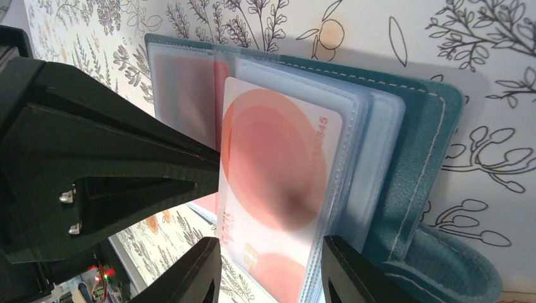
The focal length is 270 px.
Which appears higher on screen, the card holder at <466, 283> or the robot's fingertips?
the robot's fingertips
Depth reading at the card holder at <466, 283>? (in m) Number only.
0.077
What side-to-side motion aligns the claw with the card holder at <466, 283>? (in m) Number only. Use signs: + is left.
-0.055
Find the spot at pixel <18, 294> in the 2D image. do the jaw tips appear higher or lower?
higher
